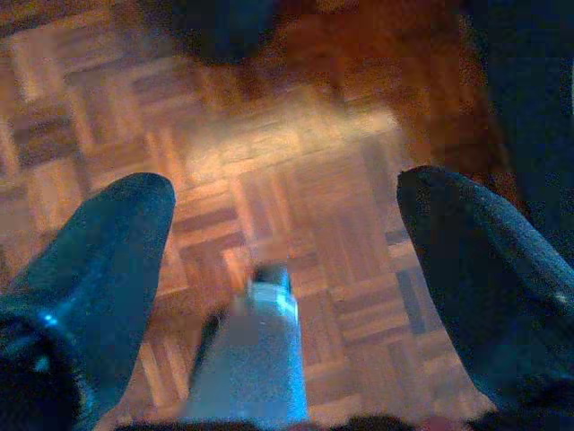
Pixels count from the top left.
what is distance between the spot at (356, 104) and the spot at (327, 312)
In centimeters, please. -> Around 36.8 centimeters.
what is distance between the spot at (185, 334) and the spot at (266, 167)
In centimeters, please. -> Around 33.1 centimeters.
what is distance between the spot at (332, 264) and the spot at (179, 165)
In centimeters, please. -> Around 31.9 centimeters.
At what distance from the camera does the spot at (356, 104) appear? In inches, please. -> Close to 24.8 inches.
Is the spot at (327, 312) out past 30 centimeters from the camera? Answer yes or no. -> Yes.
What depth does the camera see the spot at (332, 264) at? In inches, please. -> Estimated at 25.1 inches.
